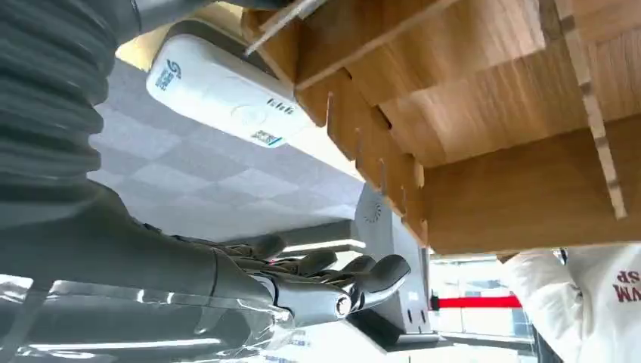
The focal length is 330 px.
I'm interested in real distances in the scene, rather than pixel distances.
Calculate the distance from pixel (515,43) to pixel (104,146). Use a full sentence. The distance of pixel (515,43) from pixel (104,146) is about 97.3 in.
Calculate the distance from pixel (476,215) to pixel (369,107). Use a full sentence. The distance of pixel (476,215) from pixel (369,107) is about 3.6 in.
Calculate the distance from pixel (561,57) to pixel (137,147). Use a full sentence. The distance of pixel (561,57) from pixel (137,147) is about 93.2 in.
please estimate depth for pixel (369,107)
Use a full sentence. Looking through the camera, pixel (369,107) is about 7.8 in away.
Where along the depth axis is pixel (476,215), counting from the camera? Use a full sentence. Measured from the camera, pixel (476,215) is 7.6 in away.
what depth is pixel (561,57) at
Use a full sentence. Measured from the camera, pixel (561,57) is 5.8 in away.
Where along the depth axis is pixel (104,146), counting from the camera? Use a full sentence. The camera is separated from pixel (104,146) by 82.7 in.
Pixel (457,318) is less than 200 in from camera, true? Yes or no? yes
